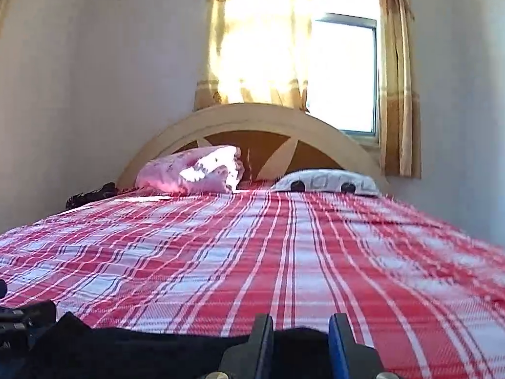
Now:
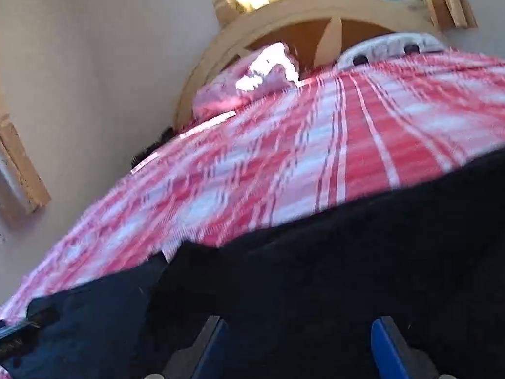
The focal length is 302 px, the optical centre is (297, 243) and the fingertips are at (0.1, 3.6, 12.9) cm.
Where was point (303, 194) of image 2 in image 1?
[165, 313]
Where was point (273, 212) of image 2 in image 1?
[139, 318]
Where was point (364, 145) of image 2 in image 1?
[235, 284]
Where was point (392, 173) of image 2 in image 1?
[229, 322]
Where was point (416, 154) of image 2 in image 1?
[259, 309]
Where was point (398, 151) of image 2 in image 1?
[251, 301]
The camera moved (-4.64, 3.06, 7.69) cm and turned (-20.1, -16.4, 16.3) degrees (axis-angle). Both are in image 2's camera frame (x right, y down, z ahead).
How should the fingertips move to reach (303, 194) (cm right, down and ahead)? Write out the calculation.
Same point in image 1: (165, 313)
Lens distortion: too large to triangulate
Depth ≈ 26.4 cm
Right of the camera = (x - centre x) · depth / focal length = (303 - 297) · 26.4 / 302 = 0.5 cm
Down from the camera = (y - centre y) · depth / focal length = (194 - 243) · 26.4 / 302 = -4.3 cm
From the fingertips = (right, down, depth) - fingertips = (0.5, -4.3, 26.4) - (0.1, 3.6, 12.9) = (0.4, -7.9, 13.5) cm
Between the fingers? no
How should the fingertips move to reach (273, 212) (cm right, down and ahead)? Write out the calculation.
Same point in image 1: (139, 318)
Lens distortion: too large to triangulate
Depth ≈ 26.6 cm
Right of the camera = (x - centre x) · depth / focal length = (273 - 297) · 26.6 / 302 = -2.1 cm
Down from the camera = (y - centre y) · depth / focal length = (212 - 243) · 26.6 / 302 = -2.7 cm
From the fingertips = (right, down, depth) - fingertips = (-2.1, -2.7, 26.6) - (0.1, 3.6, 12.9) = (-2.2, -6.3, 13.7) cm
Between the fingers? no
